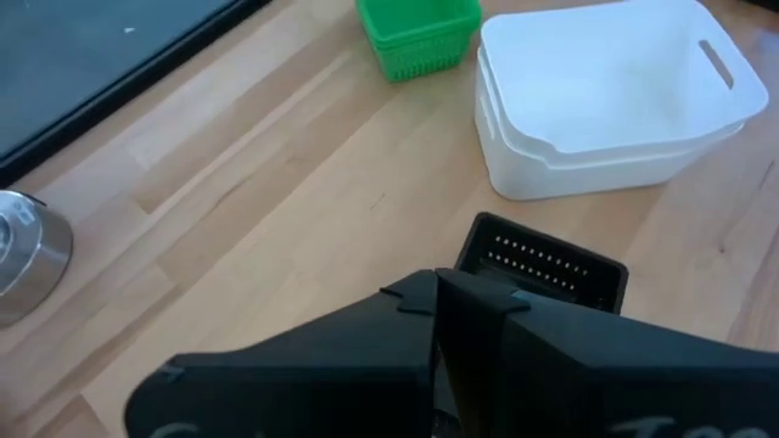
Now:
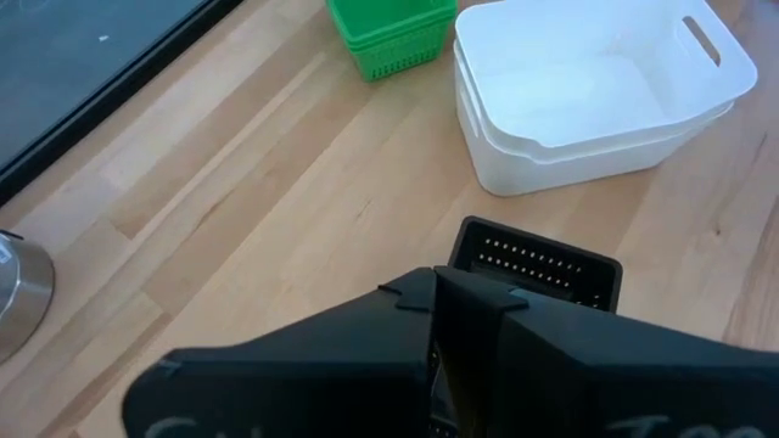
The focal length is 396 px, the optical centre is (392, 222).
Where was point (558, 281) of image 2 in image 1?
[563, 283]
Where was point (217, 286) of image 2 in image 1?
[229, 265]
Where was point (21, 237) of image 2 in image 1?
[44, 204]
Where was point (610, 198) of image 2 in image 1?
[618, 210]
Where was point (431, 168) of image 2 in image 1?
[446, 168]
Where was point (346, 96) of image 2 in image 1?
[367, 95]
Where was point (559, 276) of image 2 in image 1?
[565, 278]
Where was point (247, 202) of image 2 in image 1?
[265, 187]
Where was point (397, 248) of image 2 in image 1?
[408, 242]
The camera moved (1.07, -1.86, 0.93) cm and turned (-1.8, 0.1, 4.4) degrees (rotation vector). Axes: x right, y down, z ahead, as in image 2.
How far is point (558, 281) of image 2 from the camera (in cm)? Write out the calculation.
Same point in image 1: (563, 283)
Lens distortion: small
Corrected for the turn = (563, 283) rotated by (1.8, -0.1, -4.4) degrees = (565, 257)
Parallax in y = 257 - 281 = -24 px
Pixels from centre = 257 - 222 = 35 px
Depth = (focal length · move down - pixels from centre · move ahead) / parallax = (396 · (-1.86) - 35 · 0.93) / (-24) = (-736.56 - 32.55) / (-24) = -769.11 / (-24) = 32.0 cm
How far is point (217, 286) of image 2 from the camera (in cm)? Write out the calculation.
Same point in image 1: (229, 265)
Lens distortion: small
Corrected for the turn = (229, 265) rotated by (1.8, -0.1, -4.4) degrees = (232, 265)
Parallax in y = 265 - 286 = -21 px
Pixels from centre = 265 - 222 = 43 px
Depth = (focal length · move down - pixels from centre · move ahead) / parallax = (396 · (-1.86) - 43 · 0.93) / (-21) = (-736.56 - 39.99) / (-21) = -776.55 / (-21) = 37.0 cm
